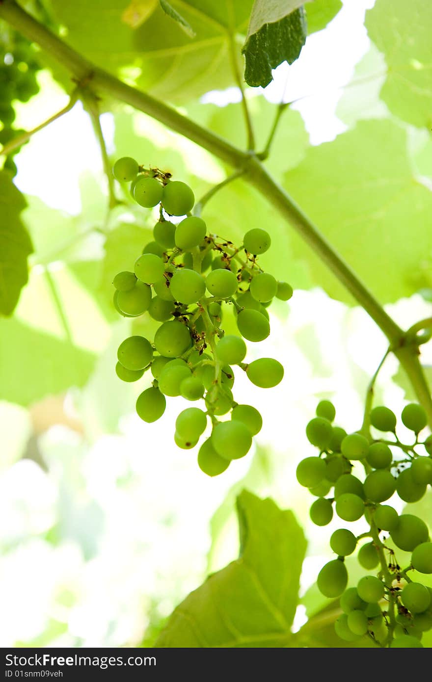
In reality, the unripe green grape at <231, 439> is 1.3 cm wide.
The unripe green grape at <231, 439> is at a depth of 28.6 cm.
